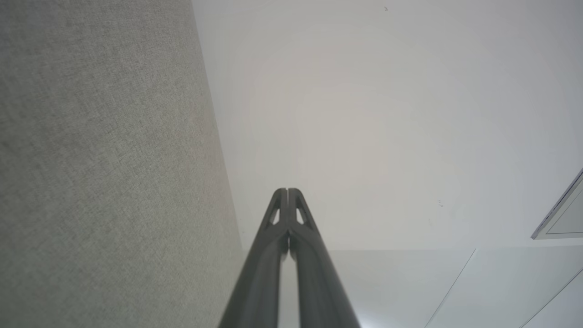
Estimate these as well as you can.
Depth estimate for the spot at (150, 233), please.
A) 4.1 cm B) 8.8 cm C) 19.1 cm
C)
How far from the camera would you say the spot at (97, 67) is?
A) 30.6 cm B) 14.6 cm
B)
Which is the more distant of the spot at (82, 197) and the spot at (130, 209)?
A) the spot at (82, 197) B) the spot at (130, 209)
B)
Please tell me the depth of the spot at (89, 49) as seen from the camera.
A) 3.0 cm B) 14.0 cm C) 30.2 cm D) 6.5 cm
B)
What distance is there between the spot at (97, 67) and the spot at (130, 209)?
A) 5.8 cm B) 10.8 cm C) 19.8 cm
B)
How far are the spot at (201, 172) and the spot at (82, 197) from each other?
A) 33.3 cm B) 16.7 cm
B)
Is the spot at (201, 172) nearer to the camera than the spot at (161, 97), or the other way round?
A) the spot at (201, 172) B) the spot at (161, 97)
B)
